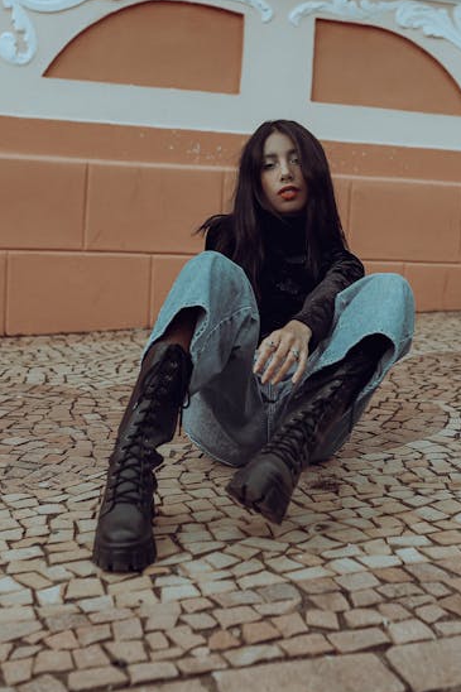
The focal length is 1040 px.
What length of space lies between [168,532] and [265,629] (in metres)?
0.61

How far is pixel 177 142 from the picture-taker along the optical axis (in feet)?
19.9

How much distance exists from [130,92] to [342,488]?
3475mm

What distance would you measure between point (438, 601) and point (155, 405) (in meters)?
0.82

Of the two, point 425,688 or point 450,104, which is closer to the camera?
point 425,688

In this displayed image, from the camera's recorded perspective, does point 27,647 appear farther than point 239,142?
No

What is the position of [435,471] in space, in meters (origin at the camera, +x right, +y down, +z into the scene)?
(0.67, 0.41, 3.36)

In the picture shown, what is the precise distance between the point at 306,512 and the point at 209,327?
65 cm

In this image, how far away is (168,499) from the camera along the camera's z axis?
3010 mm

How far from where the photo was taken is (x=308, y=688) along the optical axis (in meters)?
1.95

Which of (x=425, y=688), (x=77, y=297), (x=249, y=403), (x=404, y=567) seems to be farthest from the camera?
(x=77, y=297)

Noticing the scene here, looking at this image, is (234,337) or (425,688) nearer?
(425,688)

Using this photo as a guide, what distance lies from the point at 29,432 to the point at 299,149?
1.49 meters

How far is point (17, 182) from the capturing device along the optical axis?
570 cm

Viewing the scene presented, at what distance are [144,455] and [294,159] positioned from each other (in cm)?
109

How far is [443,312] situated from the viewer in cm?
659

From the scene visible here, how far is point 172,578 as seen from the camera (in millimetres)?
2431

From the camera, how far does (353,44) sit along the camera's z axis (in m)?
6.37

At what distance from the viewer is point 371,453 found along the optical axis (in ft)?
11.7

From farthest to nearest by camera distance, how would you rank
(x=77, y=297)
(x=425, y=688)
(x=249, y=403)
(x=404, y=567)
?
(x=77, y=297)
(x=249, y=403)
(x=404, y=567)
(x=425, y=688)

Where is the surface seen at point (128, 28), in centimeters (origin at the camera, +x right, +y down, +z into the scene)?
(-58, -180, 594)

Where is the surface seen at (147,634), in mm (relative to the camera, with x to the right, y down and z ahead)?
(-174, 602, 2156)

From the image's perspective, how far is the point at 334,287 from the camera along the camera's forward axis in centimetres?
300
